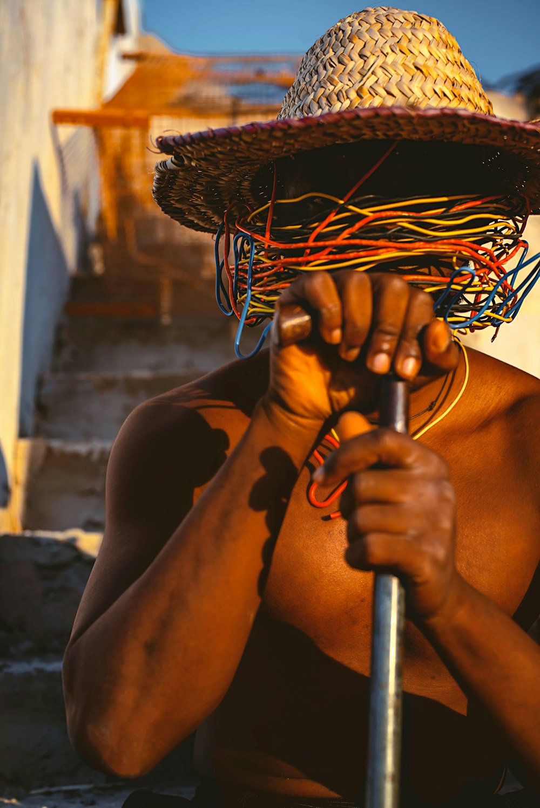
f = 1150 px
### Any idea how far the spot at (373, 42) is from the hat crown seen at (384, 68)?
1.3 in

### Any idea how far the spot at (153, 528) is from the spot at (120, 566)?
2.0 in

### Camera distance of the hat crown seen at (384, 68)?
41.7 in

